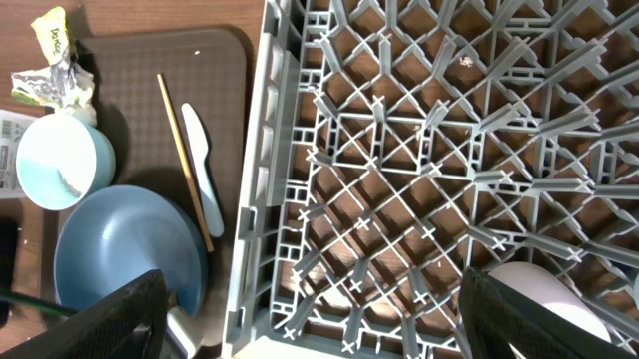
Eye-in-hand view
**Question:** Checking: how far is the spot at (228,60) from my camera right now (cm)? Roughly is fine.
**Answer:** 41 cm

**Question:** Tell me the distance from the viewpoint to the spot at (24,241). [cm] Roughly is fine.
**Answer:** 48 cm

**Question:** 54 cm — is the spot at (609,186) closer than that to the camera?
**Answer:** Yes

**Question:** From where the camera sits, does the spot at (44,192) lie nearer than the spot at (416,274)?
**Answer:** No

